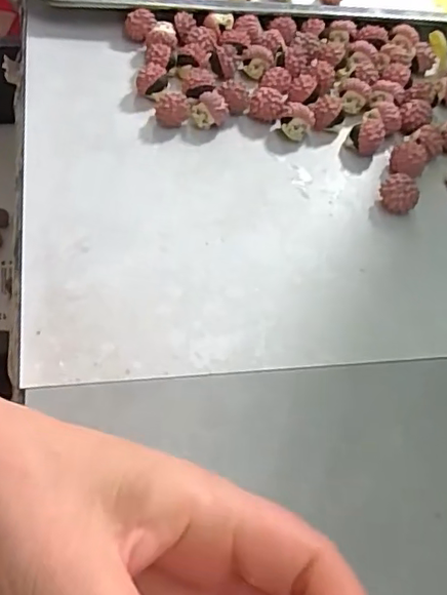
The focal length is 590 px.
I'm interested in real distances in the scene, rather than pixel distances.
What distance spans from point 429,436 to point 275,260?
10.3cm

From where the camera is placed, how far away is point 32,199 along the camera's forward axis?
30.3 cm

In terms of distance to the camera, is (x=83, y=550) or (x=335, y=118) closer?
(x=83, y=550)

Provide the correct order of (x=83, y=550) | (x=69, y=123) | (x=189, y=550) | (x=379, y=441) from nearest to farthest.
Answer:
1. (x=83, y=550)
2. (x=189, y=550)
3. (x=379, y=441)
4. (x=69, y=123)

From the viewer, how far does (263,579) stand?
173mm

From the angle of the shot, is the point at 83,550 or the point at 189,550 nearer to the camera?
the point at 83,550

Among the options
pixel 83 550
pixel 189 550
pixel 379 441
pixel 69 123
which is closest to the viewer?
pixel 83 550

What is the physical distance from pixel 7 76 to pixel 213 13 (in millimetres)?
145

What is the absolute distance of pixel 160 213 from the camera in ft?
1.008

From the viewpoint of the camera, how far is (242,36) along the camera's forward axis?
1.222 feet

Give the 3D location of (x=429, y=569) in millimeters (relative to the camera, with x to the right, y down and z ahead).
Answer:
(73, 98, 238)

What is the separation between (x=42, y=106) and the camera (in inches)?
13.07

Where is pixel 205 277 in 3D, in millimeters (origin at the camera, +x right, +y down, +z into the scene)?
(-10, -10, 289)

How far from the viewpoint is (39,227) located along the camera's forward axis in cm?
29.3

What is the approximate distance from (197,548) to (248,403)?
9.1 centimetres

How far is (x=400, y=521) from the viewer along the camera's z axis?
245mm

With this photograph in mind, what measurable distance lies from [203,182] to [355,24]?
17.2cm

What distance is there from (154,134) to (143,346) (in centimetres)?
13.7

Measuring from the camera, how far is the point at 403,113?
1.182ft

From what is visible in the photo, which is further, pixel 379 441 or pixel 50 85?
pixel 50 85

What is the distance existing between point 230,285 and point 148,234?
51 millimetres

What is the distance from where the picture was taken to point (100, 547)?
157 mm

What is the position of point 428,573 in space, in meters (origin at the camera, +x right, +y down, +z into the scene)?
(0.073, 0.099, 0.237)
